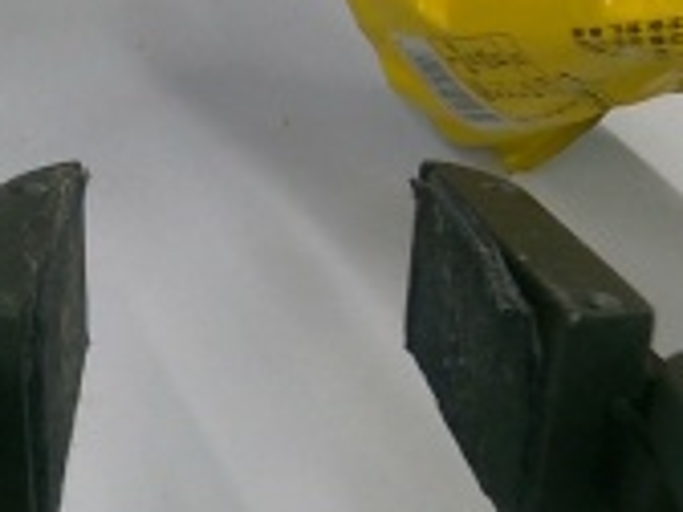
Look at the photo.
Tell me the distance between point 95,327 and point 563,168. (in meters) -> That's roughly 0.117 m.
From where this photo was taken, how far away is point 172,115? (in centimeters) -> Roughly 22.5 cm.
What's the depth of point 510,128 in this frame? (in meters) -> Close to 0.193 m.
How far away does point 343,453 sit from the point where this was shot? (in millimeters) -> I'd say 179 mm.
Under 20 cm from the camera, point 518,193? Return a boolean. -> True
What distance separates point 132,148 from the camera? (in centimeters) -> Its depth is about 21.8 cm.
